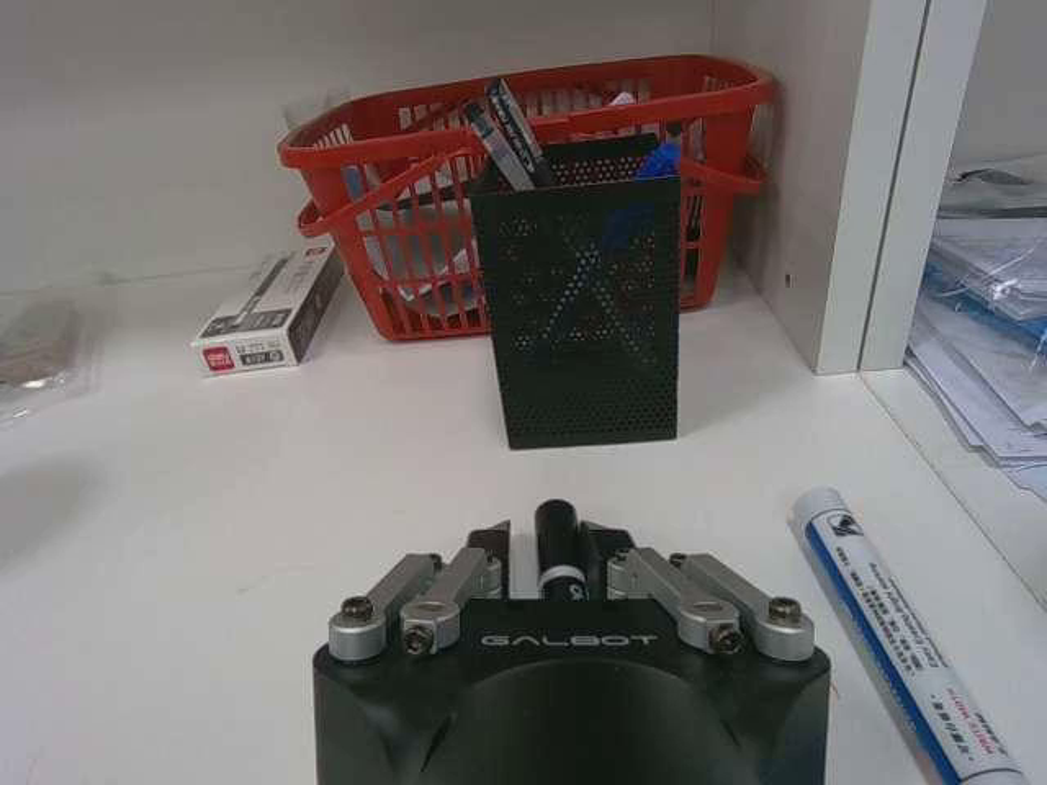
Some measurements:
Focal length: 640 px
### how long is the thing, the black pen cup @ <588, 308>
The maximum extent of the black pen cup @ <588, 308> is roughly 12.8 cm.

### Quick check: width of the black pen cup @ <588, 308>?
The physical width of the black pen cup @ <588, 308> comes out to 6.9 cm.

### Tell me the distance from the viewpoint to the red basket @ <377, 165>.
In this image, the depth of the red basket @ <377, 165> is roughly 30.2 cm.

